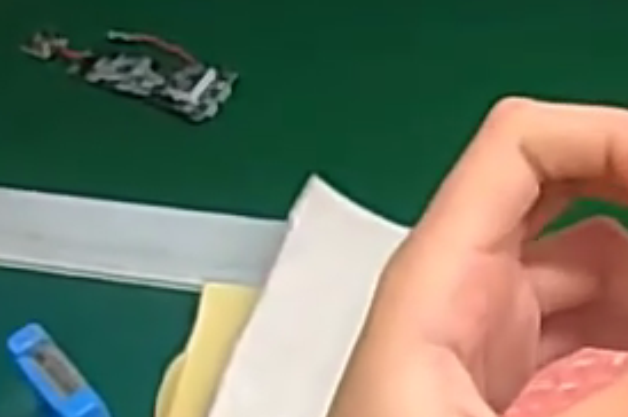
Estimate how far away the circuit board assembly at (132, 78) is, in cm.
64.5
